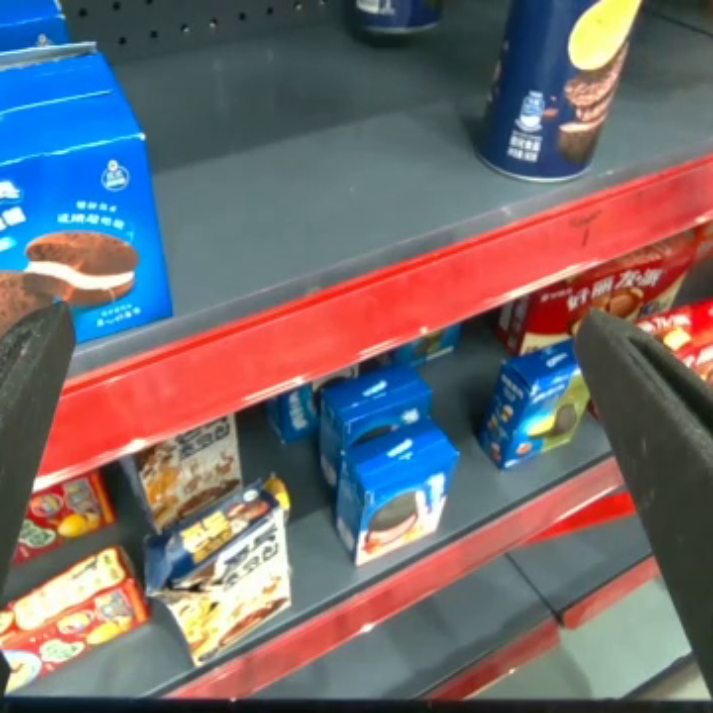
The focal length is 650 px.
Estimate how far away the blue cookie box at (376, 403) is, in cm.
64.5
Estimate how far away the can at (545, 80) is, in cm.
32.8
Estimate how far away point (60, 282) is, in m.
0.252
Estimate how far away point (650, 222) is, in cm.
38.1
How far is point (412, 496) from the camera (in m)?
0.581
